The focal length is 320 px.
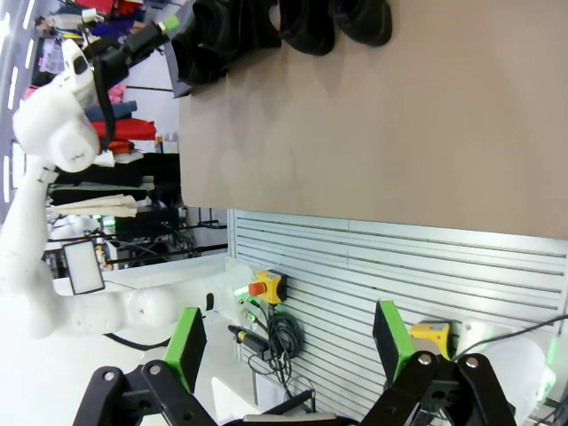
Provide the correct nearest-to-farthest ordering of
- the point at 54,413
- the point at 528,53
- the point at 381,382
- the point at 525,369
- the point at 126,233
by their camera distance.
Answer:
1. the point at 528,53
2. the point at 525,369
3. the point at 381,382
4. the point at 54,413
5. the point at 126,233

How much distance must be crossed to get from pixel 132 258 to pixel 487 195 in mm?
3202

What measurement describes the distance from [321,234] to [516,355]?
0.52 metres

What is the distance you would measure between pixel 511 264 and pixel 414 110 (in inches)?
12.22

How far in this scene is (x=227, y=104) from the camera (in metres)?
0.81

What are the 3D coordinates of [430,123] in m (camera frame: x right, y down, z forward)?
(0.214, -0.138, 0.421)

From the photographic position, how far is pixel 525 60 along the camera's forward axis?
0.967 ft

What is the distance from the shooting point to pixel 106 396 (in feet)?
0.27

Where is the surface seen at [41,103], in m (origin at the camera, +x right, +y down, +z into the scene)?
(-0.384, -0.184, 0.387)

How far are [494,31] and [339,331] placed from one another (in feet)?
2.37

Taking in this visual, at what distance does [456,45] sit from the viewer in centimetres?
36.6

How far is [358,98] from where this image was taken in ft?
1.68

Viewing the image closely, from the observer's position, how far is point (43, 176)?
496mm

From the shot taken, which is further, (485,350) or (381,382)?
(381,382)

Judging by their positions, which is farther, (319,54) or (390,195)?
(319,54)

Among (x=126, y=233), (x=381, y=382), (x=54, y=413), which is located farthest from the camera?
(x=126, y=233)

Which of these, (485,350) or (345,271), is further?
(345,271)

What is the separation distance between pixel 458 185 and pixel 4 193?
421.4 centimetres

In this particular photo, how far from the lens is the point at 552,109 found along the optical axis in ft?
0.93

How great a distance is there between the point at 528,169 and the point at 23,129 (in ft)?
2.40

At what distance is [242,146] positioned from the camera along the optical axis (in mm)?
774

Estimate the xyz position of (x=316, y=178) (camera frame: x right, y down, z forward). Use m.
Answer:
(0.063, -0.076, 0.605)

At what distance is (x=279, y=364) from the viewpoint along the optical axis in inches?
36.27
